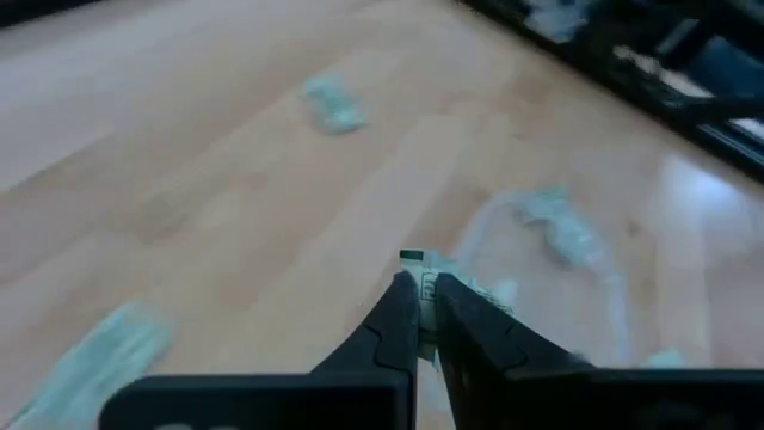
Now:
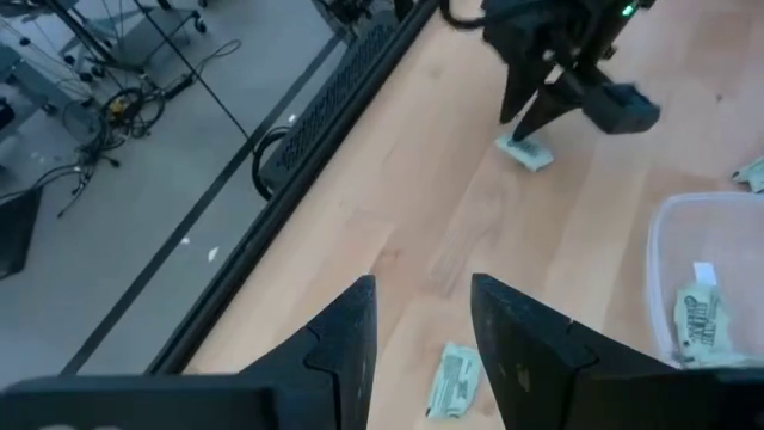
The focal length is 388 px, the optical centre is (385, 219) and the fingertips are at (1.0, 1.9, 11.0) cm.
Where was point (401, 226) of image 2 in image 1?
[116, 138]
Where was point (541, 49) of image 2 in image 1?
out of view
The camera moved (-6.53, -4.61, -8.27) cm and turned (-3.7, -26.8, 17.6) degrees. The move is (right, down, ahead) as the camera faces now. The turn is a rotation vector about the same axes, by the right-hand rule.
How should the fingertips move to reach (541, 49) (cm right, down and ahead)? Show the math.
In image 1: out of view, so can't triangulate
Depth ~ 28.3 cm
Right of the camera ~ 11.5 cm
Down from the camera ~ -12.5 cm
Offset = (right, down, depth) - fingertips = (11.5, -12.5, 28.3) - (1.0, 1.9, 11.0) = (10.5, -14.4, 17.3) cm
Between the fingers? no
